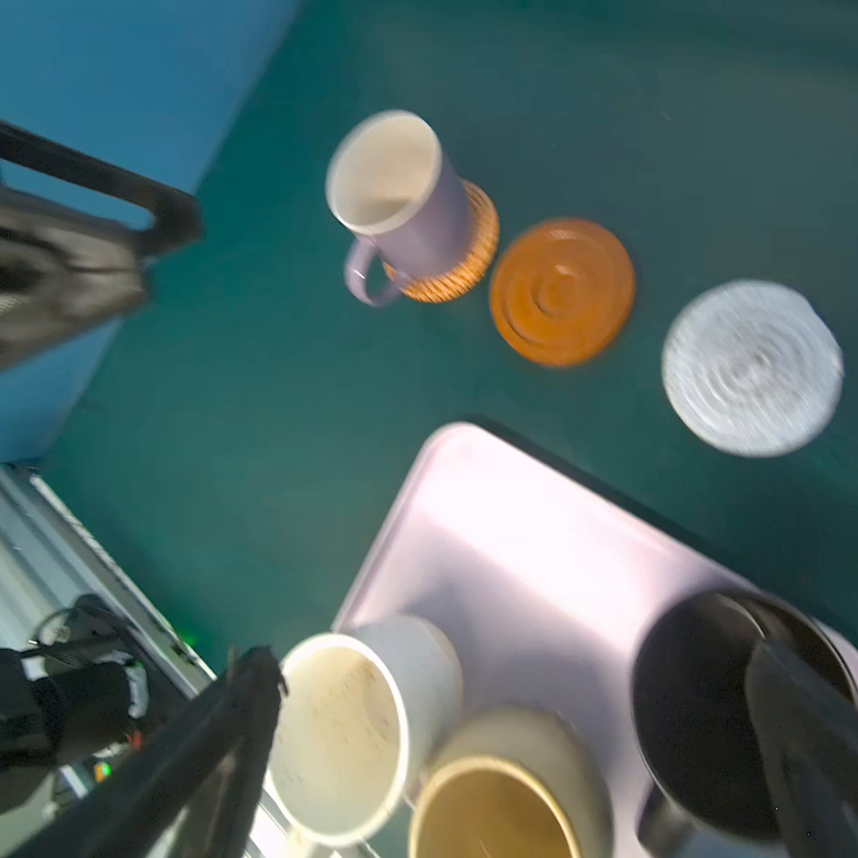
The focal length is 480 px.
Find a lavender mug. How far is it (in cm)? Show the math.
Position in the image: (395, 191)
Edge pixels: (347, 227), (453, 170)
Apparent size = sqrt((453 - 347)^2 + (227 - 170)^2) = 120 px
Real size ≈ 8.4 cm
Depth = focal length * real size / apparent size = 480 * 8.4 / 120 = 33.6 cm
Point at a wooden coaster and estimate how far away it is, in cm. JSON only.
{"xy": [434, 290], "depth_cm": 40.4}
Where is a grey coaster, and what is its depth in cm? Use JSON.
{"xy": [753, 352], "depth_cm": 31.9}
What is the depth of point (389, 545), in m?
0.36
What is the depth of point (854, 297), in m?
0.31
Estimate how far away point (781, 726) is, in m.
0.08
